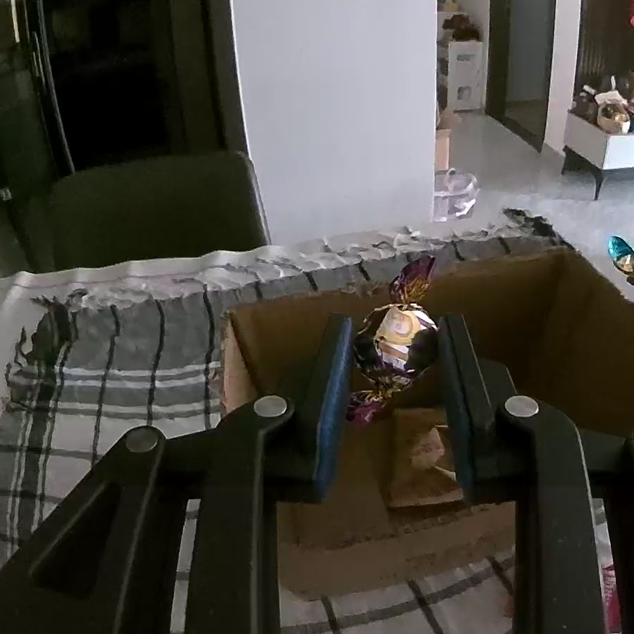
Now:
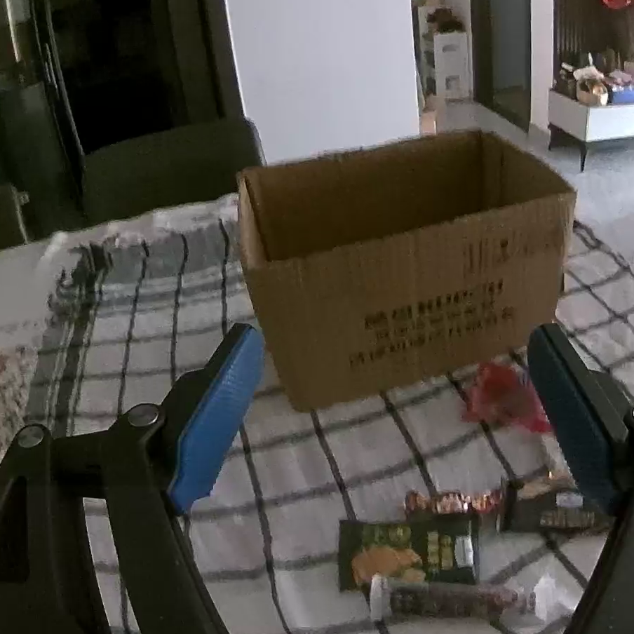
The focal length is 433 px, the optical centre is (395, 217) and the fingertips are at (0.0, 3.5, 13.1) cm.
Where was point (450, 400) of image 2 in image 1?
[492, 591]
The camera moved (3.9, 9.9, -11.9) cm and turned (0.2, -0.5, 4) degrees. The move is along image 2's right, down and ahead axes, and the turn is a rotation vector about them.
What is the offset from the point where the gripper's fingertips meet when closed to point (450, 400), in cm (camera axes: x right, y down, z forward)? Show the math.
In image 1: (492, 591)
Lens distortion: too large to triangulate
Depth by eye ≈ 31.7 cm
Right of the camera ≈ 4.4 cm
Down from the camera ≈ 14.5 cm
From the fingertips = (right, down, depth) - fingertips = (4.4, 14.5, 31.7) - (0.0, 3.5, 13.1) = (4.4, 11.0, 18.6) cm
Between the fingers? no
